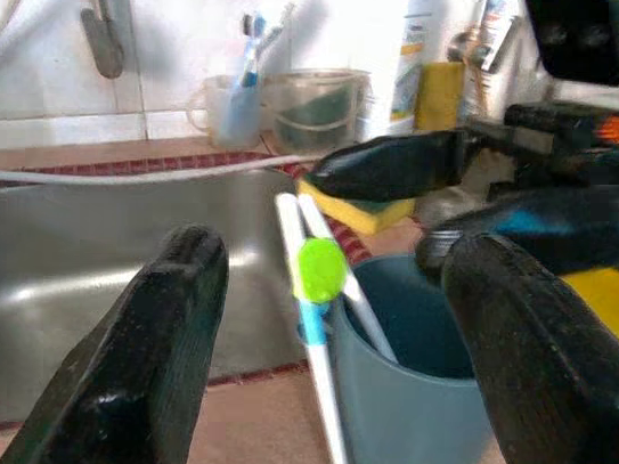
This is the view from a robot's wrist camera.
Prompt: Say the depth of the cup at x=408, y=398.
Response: around 18.3 centimeters

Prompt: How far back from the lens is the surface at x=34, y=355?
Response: around 49.7 centimeters

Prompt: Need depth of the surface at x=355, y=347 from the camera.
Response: around 19.0 centimeters

